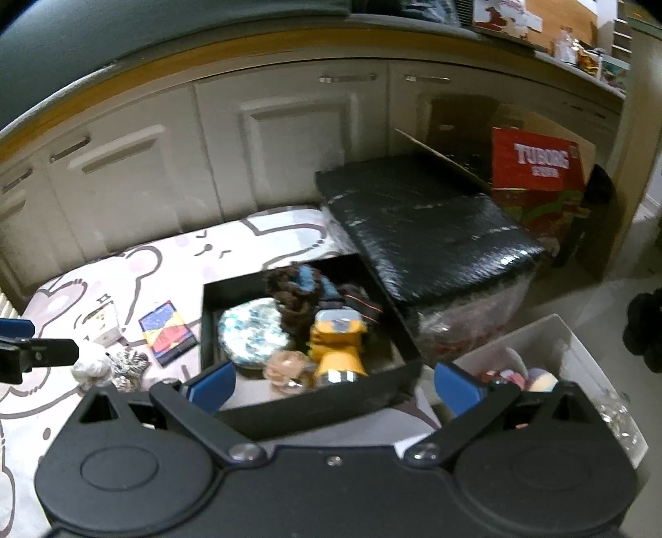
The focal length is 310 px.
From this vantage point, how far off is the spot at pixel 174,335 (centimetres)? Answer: 34.9 cm
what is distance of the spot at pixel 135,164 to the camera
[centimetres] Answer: 44.3 cm
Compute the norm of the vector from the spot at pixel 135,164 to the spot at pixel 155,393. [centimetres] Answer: 55.3 cm
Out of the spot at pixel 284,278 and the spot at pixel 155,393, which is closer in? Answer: the spot at pixel 155,393
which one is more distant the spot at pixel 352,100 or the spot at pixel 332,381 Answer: the spot at pixel 352,100
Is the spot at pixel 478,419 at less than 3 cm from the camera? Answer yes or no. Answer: no
